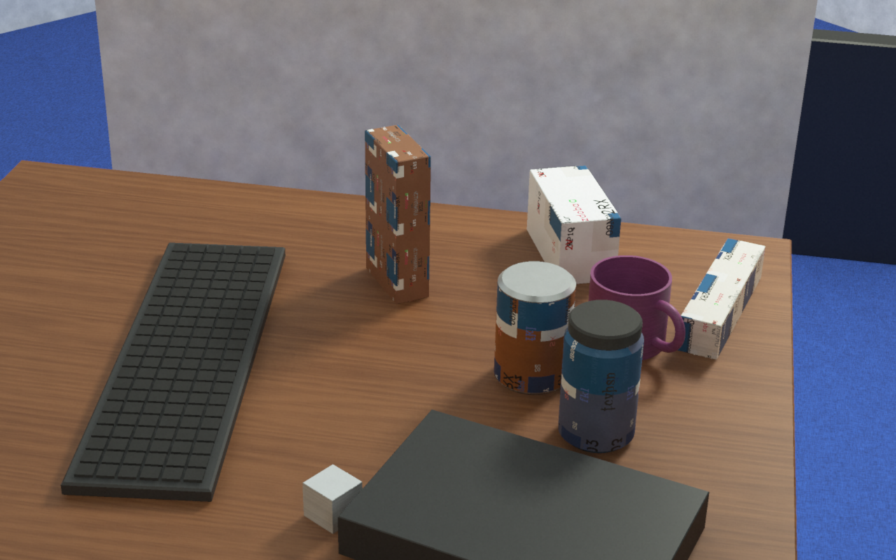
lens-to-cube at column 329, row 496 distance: 1.24 m
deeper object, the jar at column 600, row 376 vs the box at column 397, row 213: the box
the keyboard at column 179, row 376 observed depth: 1.42 m
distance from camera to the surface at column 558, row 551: 1.18 m
